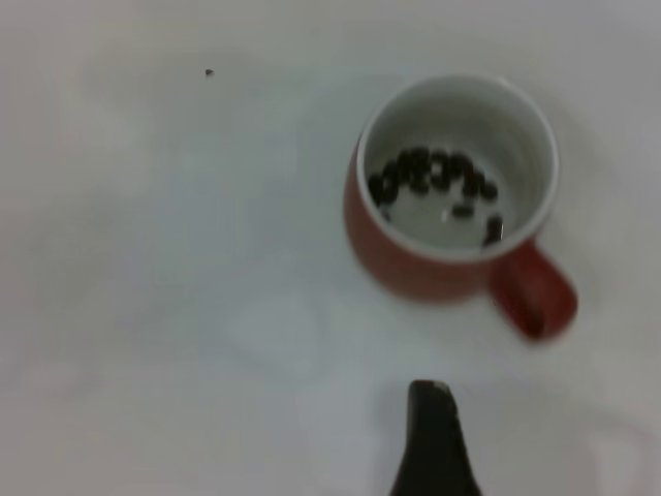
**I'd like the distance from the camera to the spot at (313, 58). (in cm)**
32.2 centimeters

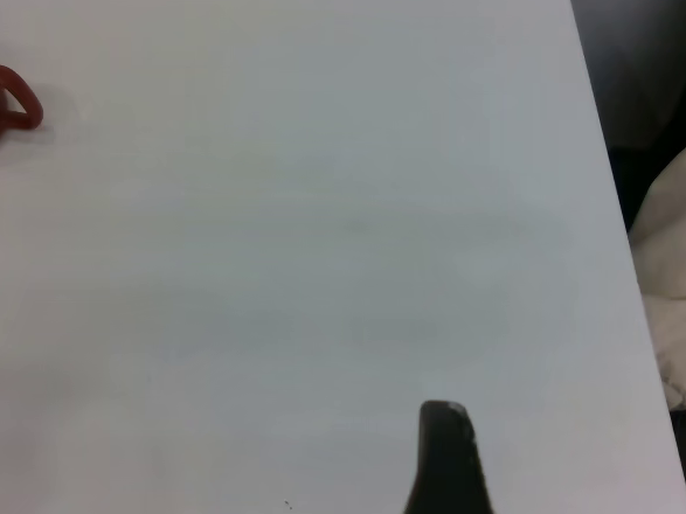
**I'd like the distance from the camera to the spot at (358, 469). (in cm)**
43.2 centimeters

